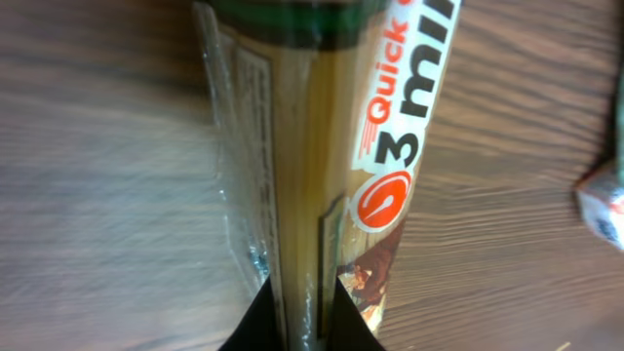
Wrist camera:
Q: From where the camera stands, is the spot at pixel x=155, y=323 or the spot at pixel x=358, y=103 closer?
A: the spot at pixel x=358, y=103
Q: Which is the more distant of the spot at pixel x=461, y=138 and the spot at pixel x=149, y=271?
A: the spot at pixel x=461, y=138
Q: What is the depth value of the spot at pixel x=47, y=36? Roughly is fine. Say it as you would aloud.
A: three inches
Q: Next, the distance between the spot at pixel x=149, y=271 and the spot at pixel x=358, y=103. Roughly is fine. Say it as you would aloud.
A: four inches
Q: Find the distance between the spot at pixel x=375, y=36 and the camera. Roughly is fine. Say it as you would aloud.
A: four inches
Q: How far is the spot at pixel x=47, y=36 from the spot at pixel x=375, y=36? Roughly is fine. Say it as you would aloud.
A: four inches
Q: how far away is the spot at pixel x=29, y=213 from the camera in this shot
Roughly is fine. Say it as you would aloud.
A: four inches
